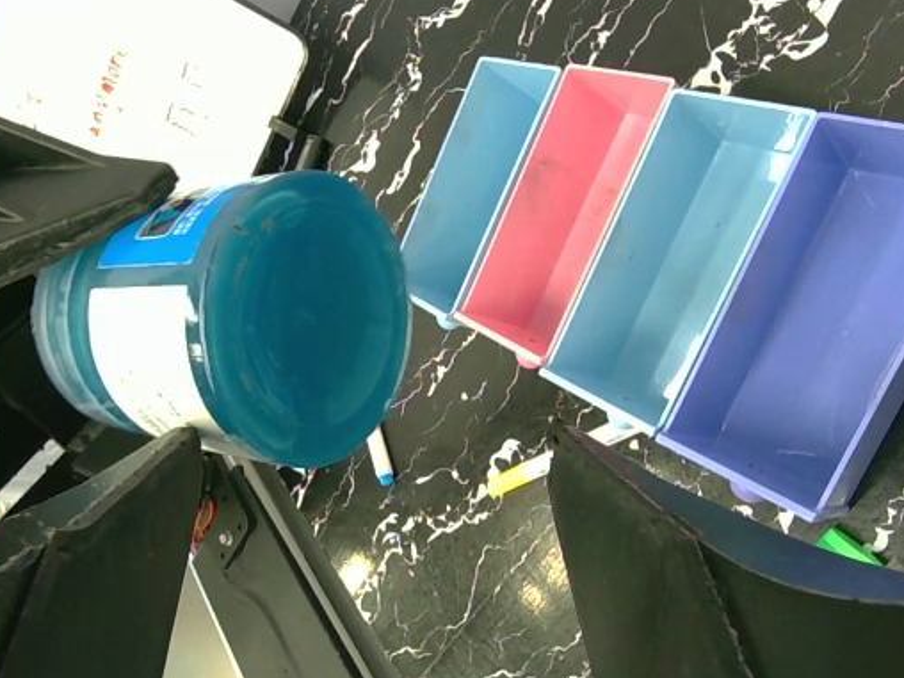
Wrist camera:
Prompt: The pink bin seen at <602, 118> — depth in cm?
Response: About 43.9 cm.

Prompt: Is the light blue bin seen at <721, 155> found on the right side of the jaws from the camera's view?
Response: Yes.

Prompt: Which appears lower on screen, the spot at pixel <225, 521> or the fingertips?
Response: The spot at pixel <225, 521>.

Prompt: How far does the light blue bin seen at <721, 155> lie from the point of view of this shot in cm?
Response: About 40.6 cm.

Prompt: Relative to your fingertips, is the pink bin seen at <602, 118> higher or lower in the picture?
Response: Higher.

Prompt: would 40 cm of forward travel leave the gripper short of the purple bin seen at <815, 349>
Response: No.

